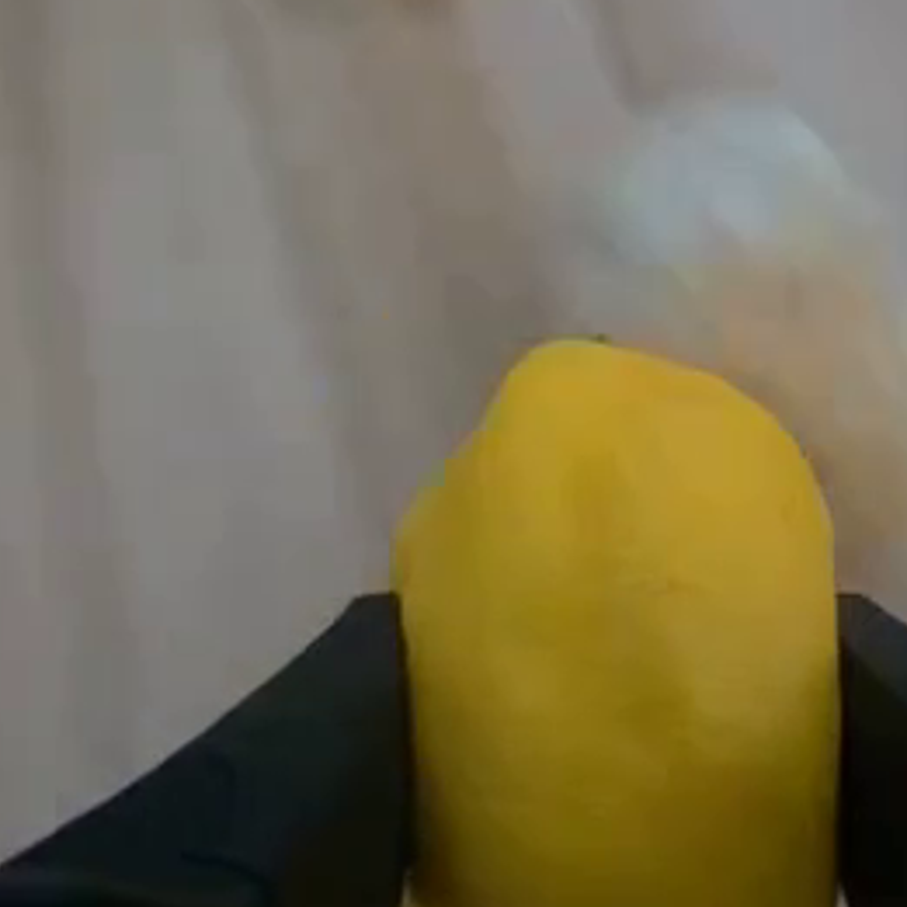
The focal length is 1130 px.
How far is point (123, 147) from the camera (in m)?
0.167
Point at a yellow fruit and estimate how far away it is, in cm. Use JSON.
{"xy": [613, 686], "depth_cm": 8.6}
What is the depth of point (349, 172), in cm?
16.9
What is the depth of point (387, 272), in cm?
16.3
